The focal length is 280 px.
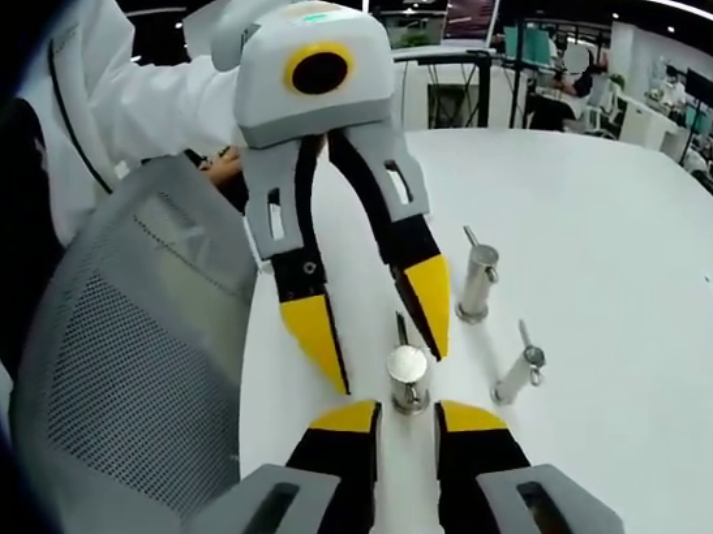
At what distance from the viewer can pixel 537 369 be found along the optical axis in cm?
10.6

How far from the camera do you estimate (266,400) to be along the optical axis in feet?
0.606

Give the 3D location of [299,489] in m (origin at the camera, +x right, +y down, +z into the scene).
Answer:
(-0.017, 0.054, 0.051)

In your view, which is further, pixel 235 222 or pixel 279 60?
pixel 235 222

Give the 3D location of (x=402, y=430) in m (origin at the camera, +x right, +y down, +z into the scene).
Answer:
(0.027, 0.105, 0.154)

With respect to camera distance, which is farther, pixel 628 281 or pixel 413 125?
pixel 413 125

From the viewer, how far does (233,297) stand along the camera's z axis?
268 mm

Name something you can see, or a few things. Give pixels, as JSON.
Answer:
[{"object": "grey mesh chair", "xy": [128, 352]}]

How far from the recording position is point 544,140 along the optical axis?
43.9cm

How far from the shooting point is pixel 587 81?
1.216m

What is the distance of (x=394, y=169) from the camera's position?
13.7 centimetres

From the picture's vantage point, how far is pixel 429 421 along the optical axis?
0.508 ft

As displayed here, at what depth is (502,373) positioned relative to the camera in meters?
0.165

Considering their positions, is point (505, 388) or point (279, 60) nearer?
point (279, 60)

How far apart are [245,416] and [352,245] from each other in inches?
7.55

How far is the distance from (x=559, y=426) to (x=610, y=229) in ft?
0.881

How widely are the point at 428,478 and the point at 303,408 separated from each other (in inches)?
3.86

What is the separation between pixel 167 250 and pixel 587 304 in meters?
0.389
